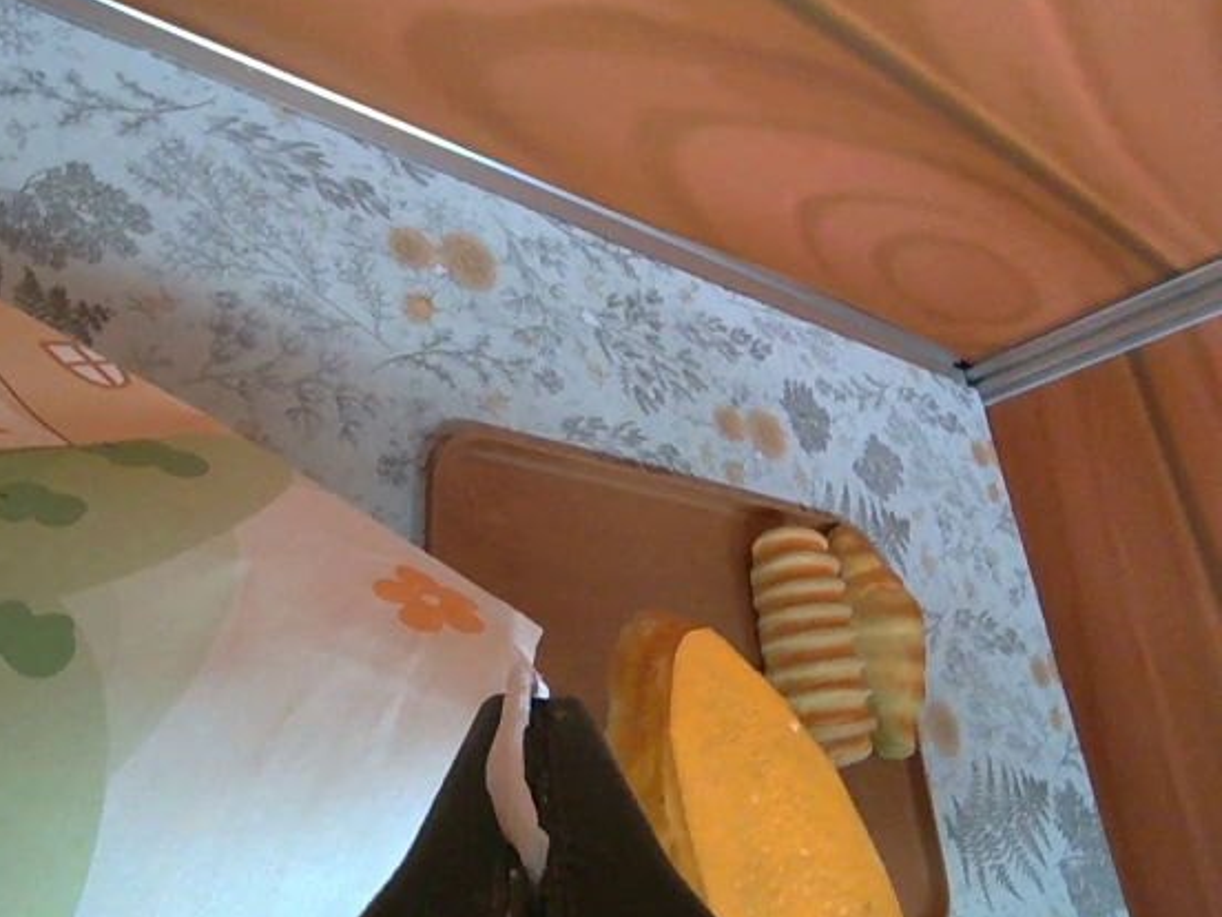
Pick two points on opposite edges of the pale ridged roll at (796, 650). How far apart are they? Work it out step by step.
Physical span ≈ 5.6 cm
Endpoints: (765, 658), (853, 638)
Apparent span = √((853 - 765)² + (658 - 638)²) = 90 px
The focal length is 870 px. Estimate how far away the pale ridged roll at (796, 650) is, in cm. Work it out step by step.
Distance from the camera = focal length × physical span / apparent span = 870 × 5.6 / 90 = 54.1 cm
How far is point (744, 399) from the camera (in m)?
0.632
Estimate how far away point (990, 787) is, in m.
0.635
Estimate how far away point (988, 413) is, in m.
0.891
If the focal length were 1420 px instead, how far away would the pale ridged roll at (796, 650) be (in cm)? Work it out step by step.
Distance from the camera = focal length × physical span / apparent span = 1420 × 5.6 / 90 = 88.4 cm
